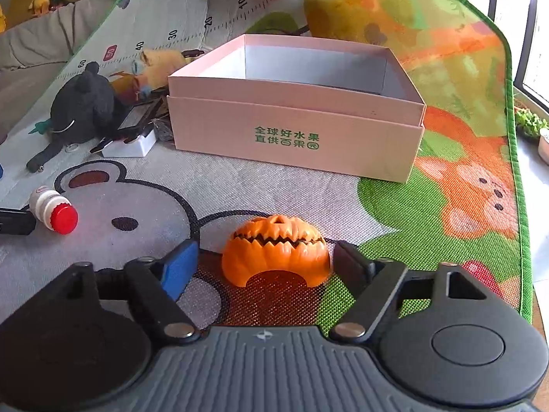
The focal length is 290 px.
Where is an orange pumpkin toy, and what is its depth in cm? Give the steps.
Location: (274, 242)
Opposite edges: (223, 250), (328, 251)
Apparent size = √((328 − 223)² + (251 − 250)²) = 105 px
Actual size ≈ 5.3 cm
Distance = focal length × actual size / apparent size = 290 × 5.3 / 105 = 14.6 cm
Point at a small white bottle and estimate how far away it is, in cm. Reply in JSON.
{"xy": [51, 207], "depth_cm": 15.6}
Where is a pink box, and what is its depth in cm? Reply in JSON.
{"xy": [321, 104], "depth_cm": 19.3}
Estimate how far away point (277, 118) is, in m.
0.205
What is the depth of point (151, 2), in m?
0.689
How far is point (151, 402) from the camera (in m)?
0.034
